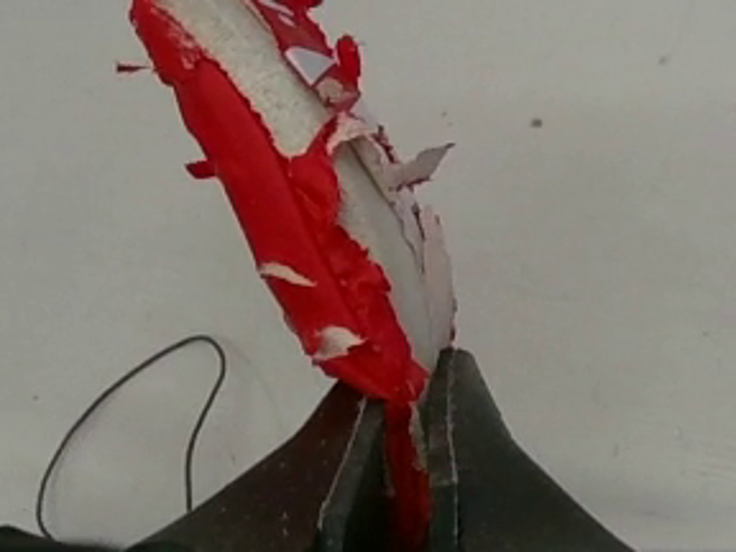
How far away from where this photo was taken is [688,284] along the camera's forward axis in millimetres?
466

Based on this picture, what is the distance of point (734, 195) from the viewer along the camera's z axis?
1.545 feet

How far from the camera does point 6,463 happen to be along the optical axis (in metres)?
0.62

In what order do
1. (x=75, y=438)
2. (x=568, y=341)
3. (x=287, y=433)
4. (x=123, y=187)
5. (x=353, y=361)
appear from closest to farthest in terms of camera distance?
(x=353, y=361)
(x=568, y=341)
(x=287, y=433)
(x=75, y=438)
(x=123, y=187)

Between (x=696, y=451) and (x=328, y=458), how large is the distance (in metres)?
0.38

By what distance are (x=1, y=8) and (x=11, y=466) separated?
13.79 inches

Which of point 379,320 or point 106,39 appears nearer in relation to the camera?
point 379,320

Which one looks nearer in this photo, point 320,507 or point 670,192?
point 320,507

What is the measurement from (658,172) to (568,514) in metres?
0.43

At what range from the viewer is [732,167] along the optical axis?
1.561 feet

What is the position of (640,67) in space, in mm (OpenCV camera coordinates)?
(144, -110, 515)

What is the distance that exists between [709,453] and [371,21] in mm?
324

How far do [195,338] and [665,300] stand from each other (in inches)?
10.54

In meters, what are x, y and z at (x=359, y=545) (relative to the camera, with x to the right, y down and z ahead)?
(-0.001, 0.021, 0.078)

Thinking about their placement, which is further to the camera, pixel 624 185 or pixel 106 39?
pixel 106 39

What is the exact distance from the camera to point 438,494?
9.1 centimetres

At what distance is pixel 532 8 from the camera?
557 mm

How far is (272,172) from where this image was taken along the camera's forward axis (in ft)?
0.40

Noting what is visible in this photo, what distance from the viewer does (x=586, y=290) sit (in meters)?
0.49

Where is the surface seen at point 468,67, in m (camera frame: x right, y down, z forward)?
(0.058, -0.118, 0.563)

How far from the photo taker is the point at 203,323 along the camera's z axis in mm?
587

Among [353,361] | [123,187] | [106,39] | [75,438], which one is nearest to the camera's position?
[353,361]

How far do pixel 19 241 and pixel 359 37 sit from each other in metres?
0.26
